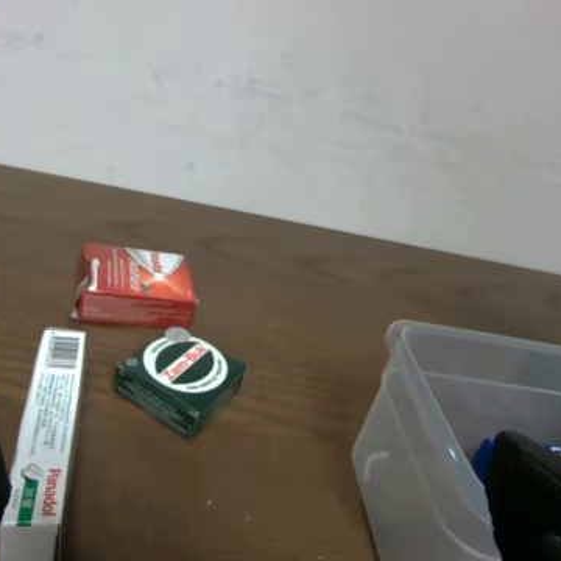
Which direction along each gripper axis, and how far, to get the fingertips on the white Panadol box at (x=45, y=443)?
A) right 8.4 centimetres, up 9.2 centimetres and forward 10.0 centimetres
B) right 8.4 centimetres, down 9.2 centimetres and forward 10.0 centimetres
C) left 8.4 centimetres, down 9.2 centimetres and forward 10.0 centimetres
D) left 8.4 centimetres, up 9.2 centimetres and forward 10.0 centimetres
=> C
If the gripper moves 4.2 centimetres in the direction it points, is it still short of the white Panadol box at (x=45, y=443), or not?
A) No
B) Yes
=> B
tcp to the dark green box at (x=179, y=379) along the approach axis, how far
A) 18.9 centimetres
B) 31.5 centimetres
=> A
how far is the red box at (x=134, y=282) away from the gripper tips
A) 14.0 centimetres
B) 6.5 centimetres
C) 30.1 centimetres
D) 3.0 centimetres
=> C
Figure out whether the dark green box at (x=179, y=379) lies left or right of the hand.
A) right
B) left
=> B
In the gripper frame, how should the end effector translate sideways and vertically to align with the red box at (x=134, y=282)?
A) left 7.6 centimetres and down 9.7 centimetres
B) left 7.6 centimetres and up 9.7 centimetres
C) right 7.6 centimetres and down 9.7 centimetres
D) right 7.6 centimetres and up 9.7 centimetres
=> A
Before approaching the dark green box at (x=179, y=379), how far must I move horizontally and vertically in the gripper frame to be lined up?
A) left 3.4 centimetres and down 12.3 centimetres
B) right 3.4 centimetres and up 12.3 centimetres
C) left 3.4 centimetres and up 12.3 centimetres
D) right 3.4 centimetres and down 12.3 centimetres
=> A
